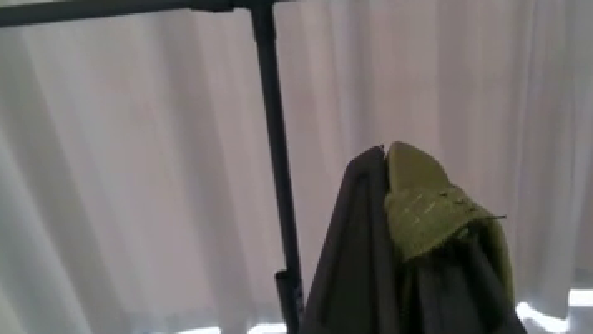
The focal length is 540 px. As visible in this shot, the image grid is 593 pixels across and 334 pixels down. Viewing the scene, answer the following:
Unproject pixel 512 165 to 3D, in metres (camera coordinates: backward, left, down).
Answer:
(-1.368, -0.560, -0.004)

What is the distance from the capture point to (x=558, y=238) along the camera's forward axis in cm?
145.1

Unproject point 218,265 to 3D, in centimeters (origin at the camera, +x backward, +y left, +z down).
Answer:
(-150.3, 20.9, 26.9)

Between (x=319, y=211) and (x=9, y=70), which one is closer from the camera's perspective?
(x=9, y=70)

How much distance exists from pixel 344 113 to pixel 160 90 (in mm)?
431

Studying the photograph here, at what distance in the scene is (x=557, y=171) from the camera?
1370 millimetres

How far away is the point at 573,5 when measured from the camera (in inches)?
46.63

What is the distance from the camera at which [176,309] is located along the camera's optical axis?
5.269 feet

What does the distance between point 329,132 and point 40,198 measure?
2.391 feet

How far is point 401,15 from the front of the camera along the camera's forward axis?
47.84 inches

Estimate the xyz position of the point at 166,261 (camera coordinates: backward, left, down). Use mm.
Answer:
(-1522, 352, 261)

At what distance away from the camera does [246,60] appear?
4.086 feet

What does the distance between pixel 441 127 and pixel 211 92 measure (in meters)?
0.564

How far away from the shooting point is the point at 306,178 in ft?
4.609

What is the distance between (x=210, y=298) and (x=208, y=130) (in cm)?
51.4

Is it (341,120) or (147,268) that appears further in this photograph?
(147,268)

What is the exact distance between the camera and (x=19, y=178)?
135.0cm

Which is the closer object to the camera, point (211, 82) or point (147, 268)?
point (211, 82)

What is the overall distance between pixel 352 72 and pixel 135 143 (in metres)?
0.554

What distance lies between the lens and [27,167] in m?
1.344
